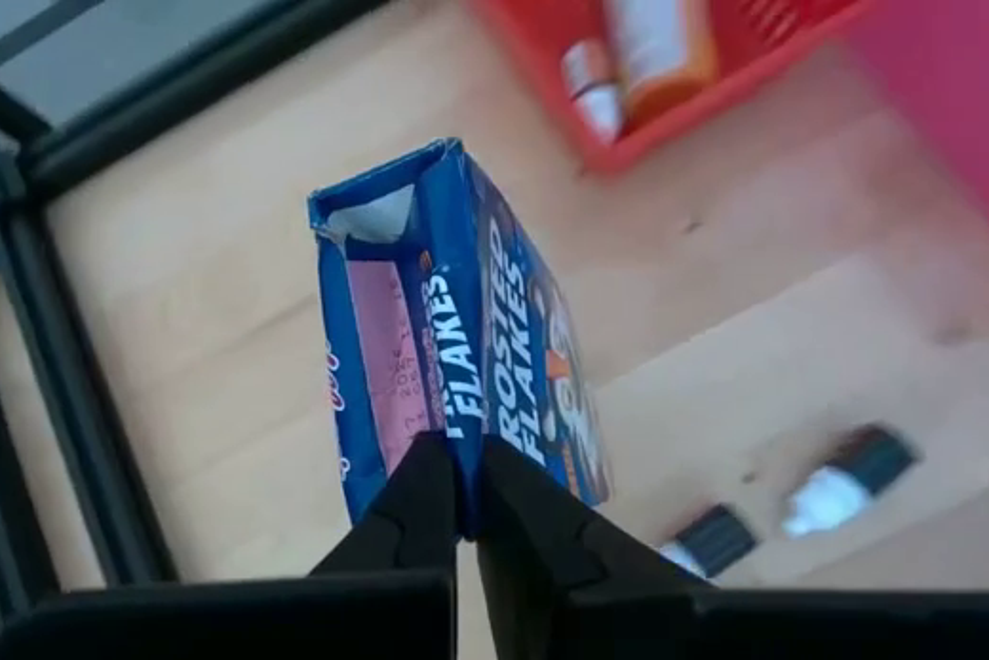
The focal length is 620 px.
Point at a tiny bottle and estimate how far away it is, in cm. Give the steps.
Location: (872, 459)
Endpoints: (791, 535), (896, 436)
Span in pixels = √((896 - 791)² + (535 - 436)²) = 144 px
Physical span ≈ 4.9 cm
Depth = focal length × physical span / span in pixels = 620 × 4.9 / 144 = 21.1 cm
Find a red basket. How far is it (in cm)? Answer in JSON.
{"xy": [767, 29], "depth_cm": 25.5}
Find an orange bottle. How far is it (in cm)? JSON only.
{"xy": [660, 27], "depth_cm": 22.9}
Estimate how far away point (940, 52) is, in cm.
24.4
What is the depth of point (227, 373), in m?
0.276
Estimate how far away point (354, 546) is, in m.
0.067
